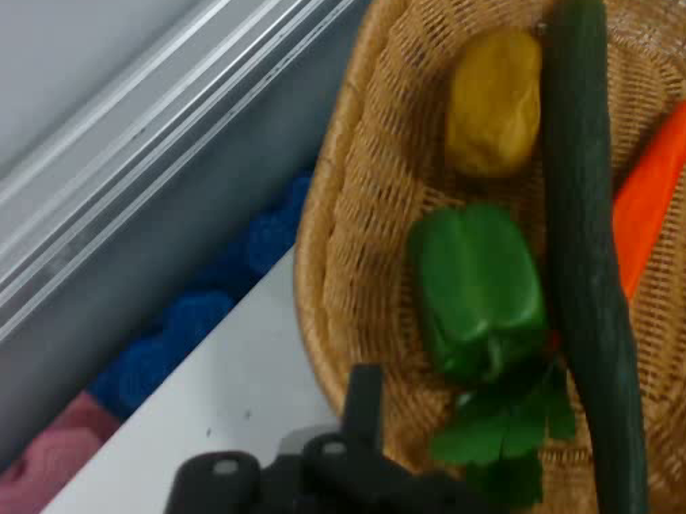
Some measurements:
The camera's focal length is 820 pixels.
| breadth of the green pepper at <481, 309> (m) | 0.060 |
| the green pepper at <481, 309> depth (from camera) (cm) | 38.8 |
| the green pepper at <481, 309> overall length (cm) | 8.7 |
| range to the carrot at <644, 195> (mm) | 452 |
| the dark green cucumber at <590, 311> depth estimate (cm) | 38.0 |
